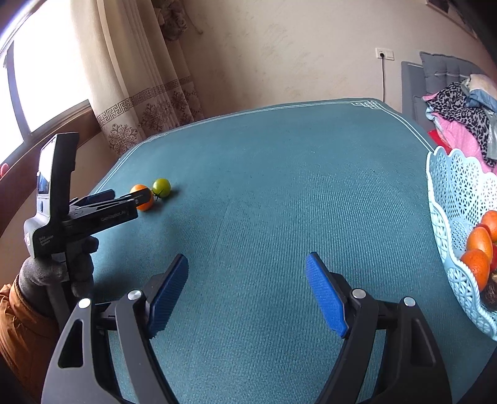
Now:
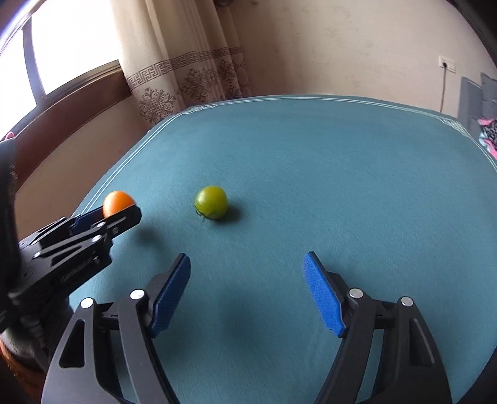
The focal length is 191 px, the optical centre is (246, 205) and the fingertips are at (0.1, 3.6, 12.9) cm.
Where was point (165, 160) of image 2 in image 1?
[133, 176]
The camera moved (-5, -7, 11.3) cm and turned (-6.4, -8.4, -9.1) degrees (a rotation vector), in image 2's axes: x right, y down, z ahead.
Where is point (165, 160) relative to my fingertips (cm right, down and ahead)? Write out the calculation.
Match in image 1: (133, 176)
Lens distortion: too large to triangulate
Depth by eye: about 27.3 cm
Right of the camera: about -12.7 cm
Down from the camera: about -7.0 cm
From the fingertips = (right, down, depth) - fingertips = (-12.7, -7.0, 27.3) - (0.1, 3.6, 12.9) = (-12.8, -10.6, 14.4) cm
Between the fingers? no
